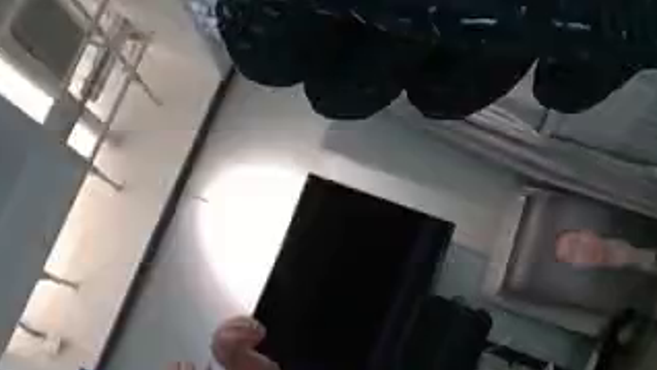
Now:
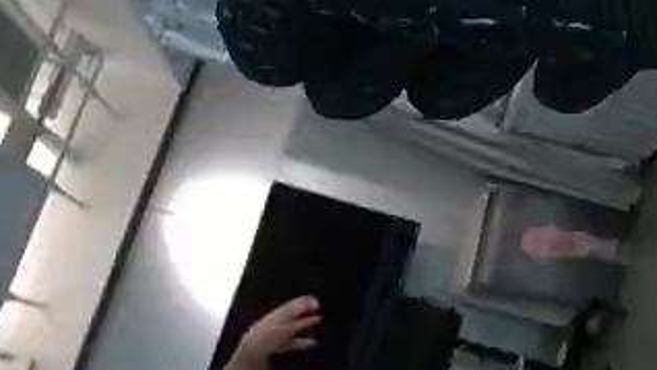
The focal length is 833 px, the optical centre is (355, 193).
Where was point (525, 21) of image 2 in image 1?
on the gripper
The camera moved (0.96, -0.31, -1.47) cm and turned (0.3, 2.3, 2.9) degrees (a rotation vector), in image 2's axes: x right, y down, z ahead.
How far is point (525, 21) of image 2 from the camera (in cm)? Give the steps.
In image 1: it moves with the camera, so can't triangulate
Depth by eye ≈ 7.3 cm
